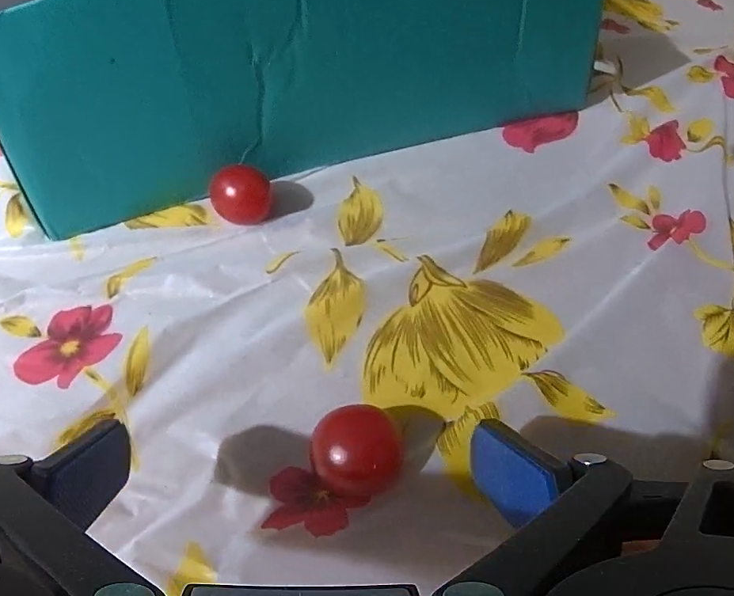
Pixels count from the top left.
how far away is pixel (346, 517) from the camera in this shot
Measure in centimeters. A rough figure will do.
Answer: approx. 16 cm
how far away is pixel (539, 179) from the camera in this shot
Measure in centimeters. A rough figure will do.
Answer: approx. 26 cm
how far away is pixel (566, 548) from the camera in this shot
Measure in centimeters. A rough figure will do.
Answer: approx. 7 cm
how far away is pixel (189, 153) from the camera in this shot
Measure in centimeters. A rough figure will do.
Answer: approx. 23 cm
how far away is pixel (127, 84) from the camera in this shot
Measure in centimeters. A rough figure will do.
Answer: approx. 20 cm
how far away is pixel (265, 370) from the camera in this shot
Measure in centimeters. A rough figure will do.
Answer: approx. 20 cm
